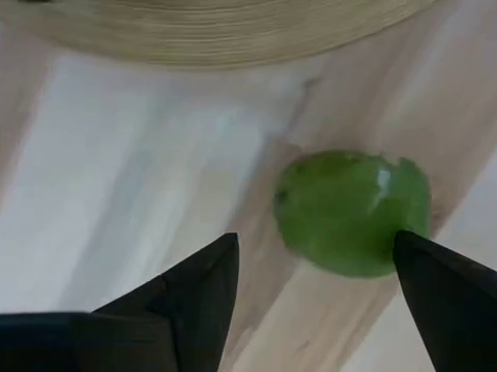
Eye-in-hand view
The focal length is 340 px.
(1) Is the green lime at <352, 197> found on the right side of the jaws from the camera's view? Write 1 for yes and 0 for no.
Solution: 1
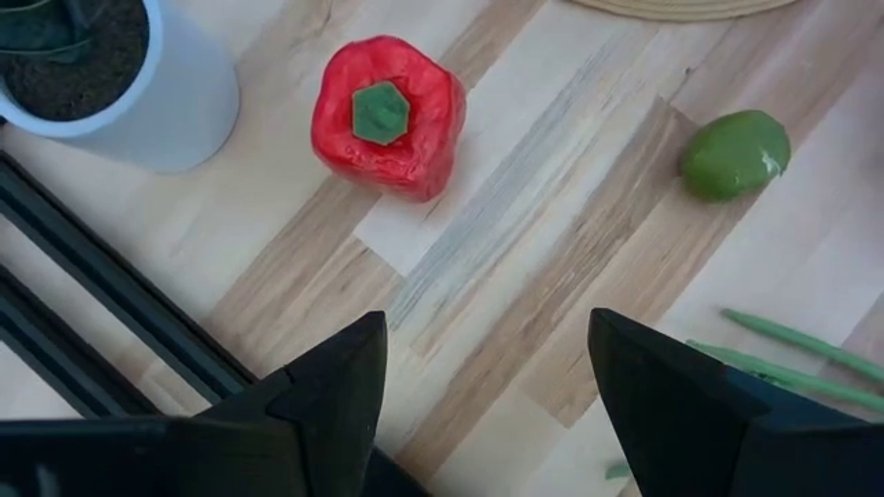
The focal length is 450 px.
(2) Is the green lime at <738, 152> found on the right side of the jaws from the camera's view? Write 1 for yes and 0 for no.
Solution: 1
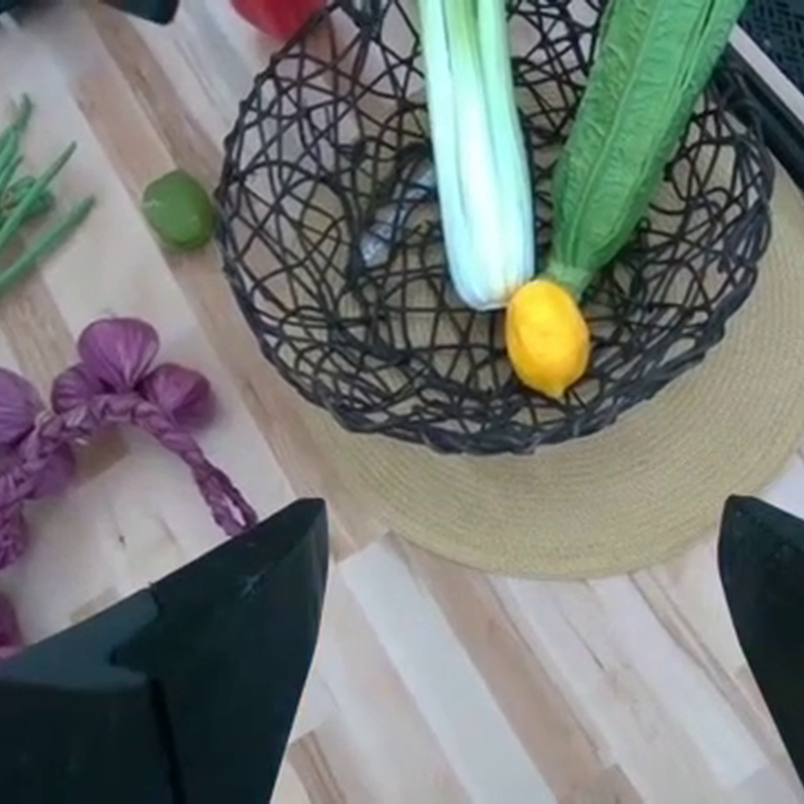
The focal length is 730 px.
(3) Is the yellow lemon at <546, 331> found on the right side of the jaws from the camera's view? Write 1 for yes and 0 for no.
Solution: 1
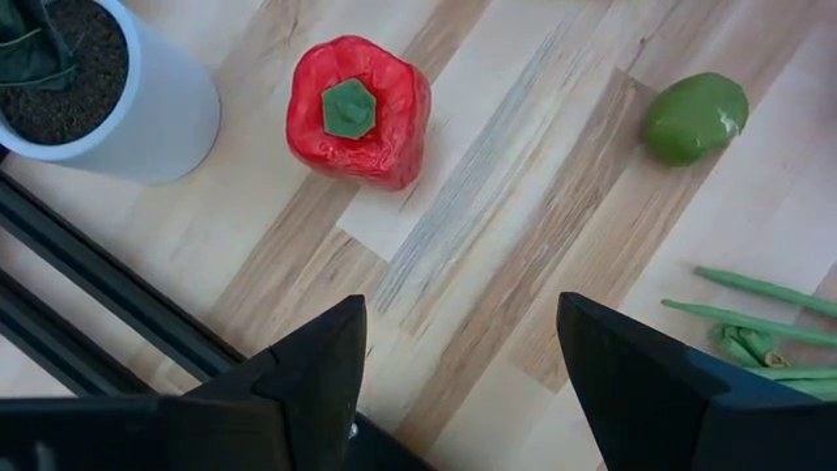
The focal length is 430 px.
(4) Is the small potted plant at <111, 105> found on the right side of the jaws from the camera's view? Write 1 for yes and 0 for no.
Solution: 0
